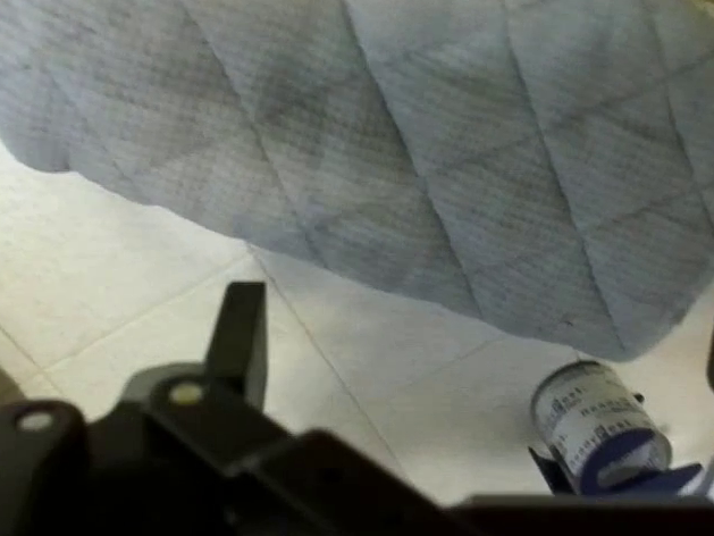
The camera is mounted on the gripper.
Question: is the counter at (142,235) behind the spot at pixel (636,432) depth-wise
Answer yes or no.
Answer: no

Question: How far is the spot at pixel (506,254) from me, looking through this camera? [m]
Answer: ~0.361 meters

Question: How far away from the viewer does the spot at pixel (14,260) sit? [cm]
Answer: ~32.7 centimeters

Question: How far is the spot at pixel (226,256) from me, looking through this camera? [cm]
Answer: ~35.0 centimeters

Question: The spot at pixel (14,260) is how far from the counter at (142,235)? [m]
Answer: ~0.051 meters

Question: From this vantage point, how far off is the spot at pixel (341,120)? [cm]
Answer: ~32.6 centimeters

